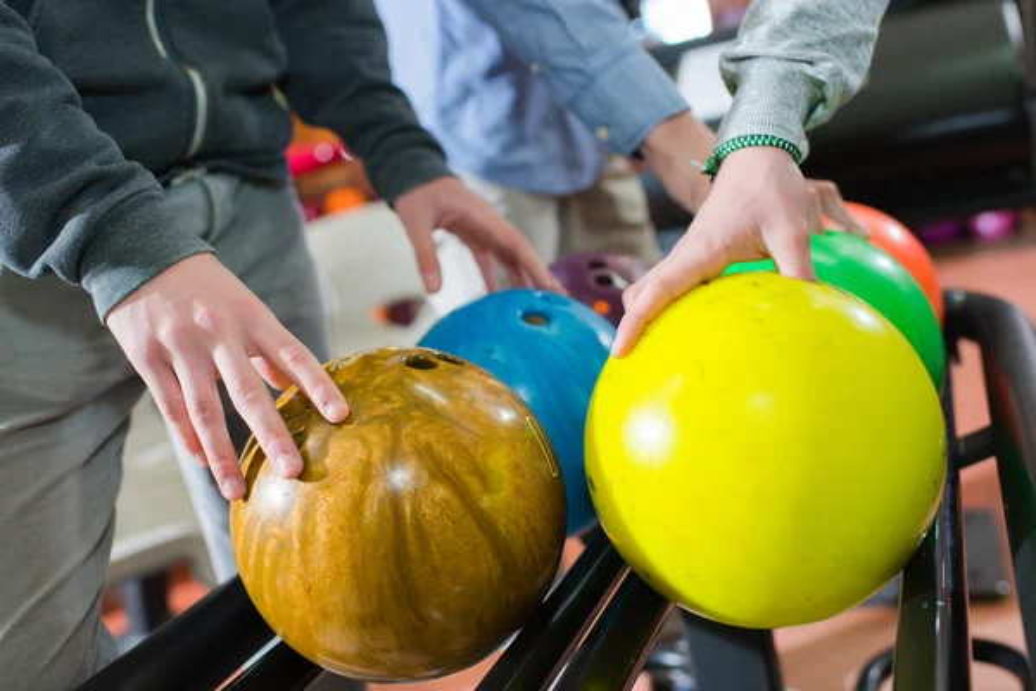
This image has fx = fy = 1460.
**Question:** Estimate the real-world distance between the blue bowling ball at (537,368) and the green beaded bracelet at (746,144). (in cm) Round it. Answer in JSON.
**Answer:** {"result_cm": 25}

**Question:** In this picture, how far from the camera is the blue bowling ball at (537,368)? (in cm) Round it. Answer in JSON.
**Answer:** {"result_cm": 113}

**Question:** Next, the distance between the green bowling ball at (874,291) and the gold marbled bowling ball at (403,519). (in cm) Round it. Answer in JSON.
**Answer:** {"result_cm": 46}

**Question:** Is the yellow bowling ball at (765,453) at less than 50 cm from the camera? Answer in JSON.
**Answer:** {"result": false}

